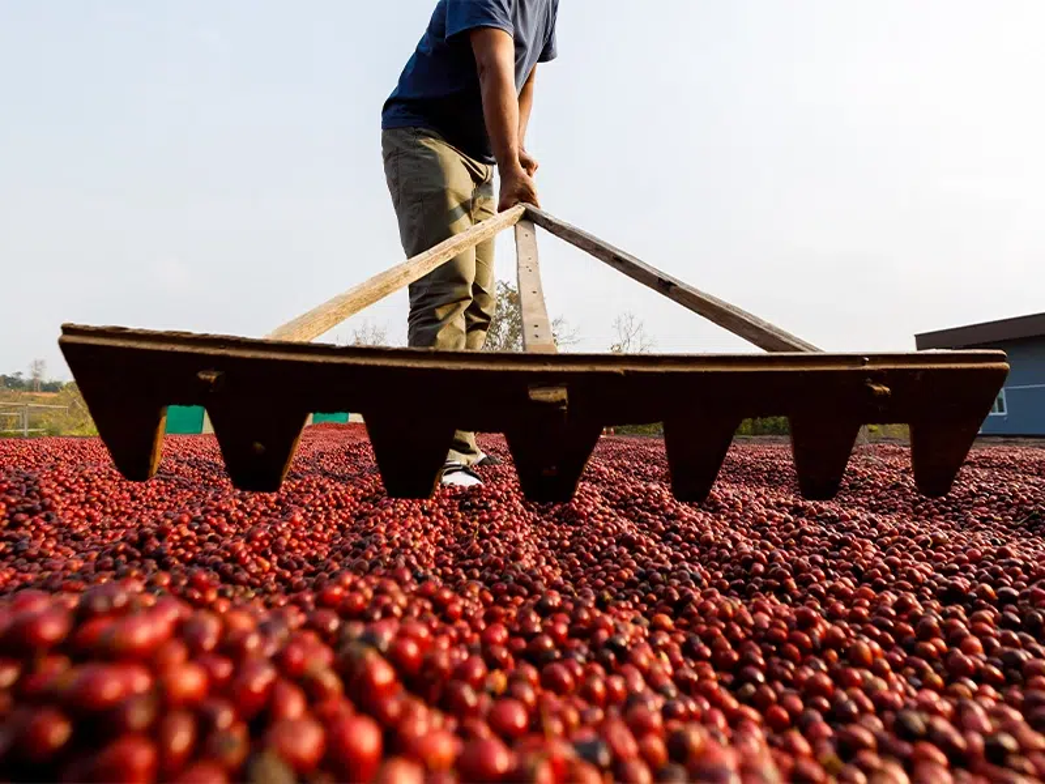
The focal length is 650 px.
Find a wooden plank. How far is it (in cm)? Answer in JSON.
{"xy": [523, 404], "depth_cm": 52.9}
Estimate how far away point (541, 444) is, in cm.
55.6
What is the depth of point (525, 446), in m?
0.558
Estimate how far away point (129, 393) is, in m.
0.508
